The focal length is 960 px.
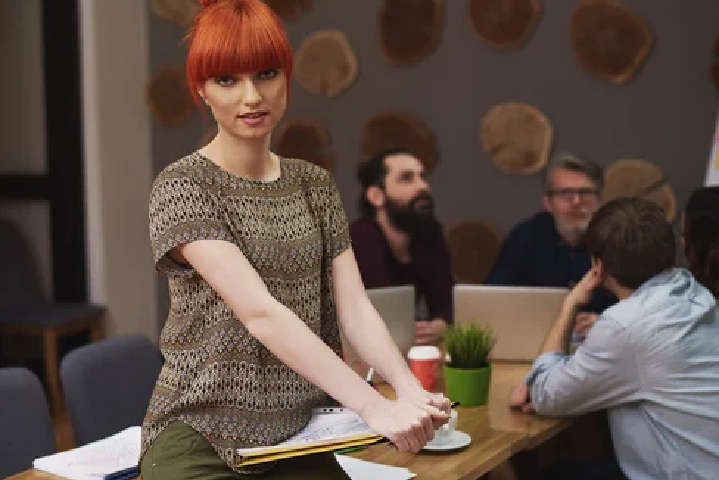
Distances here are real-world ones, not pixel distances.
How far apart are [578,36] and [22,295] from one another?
9.83 feet

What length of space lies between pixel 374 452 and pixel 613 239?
77 centimetres

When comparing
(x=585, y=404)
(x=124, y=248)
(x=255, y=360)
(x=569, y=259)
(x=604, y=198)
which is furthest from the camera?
(x=124, y=248)

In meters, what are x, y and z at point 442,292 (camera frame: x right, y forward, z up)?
(0.30, 3.48, -0.19)

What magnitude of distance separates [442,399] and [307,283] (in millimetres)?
278

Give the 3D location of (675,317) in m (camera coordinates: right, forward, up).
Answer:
(0.70, 2.12, -0.17)

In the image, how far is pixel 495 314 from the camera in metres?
2.68

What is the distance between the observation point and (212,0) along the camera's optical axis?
56.2 inches

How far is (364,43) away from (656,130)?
1471 millimetres

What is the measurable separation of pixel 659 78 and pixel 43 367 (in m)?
3.44

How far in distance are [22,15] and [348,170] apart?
1948 mm

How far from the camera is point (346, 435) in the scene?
131 cm

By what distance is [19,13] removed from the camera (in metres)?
5.13

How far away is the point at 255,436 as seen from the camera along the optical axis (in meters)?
1.38

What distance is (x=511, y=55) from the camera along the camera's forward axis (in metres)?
4.33

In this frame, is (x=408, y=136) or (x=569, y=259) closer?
(x=569, y=259)

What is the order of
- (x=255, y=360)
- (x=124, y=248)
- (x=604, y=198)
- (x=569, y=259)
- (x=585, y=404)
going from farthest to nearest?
(x=124, y=248)
(x=604, y=198)
(x=569, y=259)
(x=585, y=404)
(x=255, y=360)

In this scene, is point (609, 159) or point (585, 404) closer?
point (585, 404)

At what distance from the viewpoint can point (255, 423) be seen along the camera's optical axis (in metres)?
1.38

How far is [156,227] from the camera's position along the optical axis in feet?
4.54

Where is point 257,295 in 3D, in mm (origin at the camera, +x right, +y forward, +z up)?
(-140, 1318, -75)

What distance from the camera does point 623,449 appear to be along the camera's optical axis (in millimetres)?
2199

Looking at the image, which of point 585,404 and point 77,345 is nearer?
point 585,404
